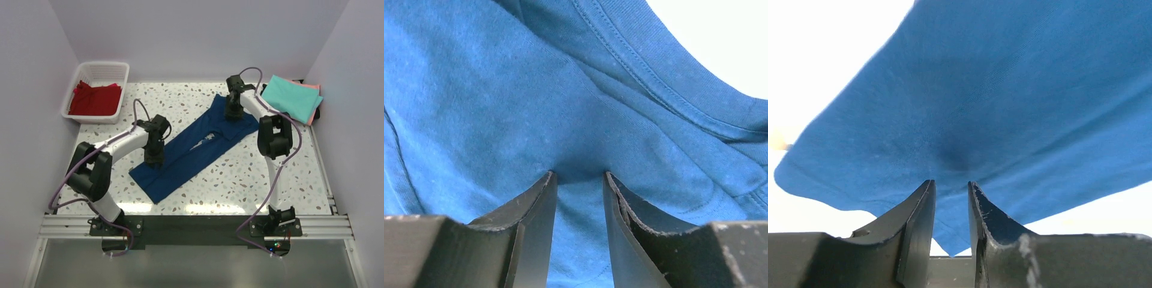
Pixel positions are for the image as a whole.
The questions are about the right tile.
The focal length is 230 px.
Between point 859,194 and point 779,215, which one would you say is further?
point 779,215

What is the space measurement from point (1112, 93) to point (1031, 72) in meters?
0.046

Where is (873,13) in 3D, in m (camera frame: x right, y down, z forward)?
(-0.041, -0.060, 0.105)

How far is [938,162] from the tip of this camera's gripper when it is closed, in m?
0.020

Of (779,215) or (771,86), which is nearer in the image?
(771,86)

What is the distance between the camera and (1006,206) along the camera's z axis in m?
0.203

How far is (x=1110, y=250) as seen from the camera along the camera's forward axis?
0.104ft

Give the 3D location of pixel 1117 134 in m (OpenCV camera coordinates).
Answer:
(0.097, -0.007, 0.145)

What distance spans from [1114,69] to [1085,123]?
0.109ft

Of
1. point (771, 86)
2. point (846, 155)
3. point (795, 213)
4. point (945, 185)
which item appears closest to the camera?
point (771, 86)

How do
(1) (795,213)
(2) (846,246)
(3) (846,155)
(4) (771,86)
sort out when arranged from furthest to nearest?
(1) (795,213) → (3) (846,155) → (4) (771,86) → (2) (846,246)

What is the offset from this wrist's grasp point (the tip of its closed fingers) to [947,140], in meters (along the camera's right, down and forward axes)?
(-0.002, -0.028, -0.001)

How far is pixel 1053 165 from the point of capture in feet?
0.546

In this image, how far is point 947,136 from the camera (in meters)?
0.144

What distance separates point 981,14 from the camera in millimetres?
97

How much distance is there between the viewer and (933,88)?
12.2 cm

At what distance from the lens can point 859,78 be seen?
0.389ft

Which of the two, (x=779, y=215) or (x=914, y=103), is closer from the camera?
(x=914, y=103)

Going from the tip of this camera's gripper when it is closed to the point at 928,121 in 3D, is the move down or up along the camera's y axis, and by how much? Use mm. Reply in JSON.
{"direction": "up", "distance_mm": 39}

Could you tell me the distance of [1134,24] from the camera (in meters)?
0.102

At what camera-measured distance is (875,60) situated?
0.112m

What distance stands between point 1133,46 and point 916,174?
0.146m

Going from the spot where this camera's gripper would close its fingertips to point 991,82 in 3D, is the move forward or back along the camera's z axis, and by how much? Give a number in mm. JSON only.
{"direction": "back", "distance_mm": 28}

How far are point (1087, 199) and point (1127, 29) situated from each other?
0.469ft

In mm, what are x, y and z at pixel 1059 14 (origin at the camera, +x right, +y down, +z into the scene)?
(40, -56, 98)

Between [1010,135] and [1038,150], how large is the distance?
0.023 metres
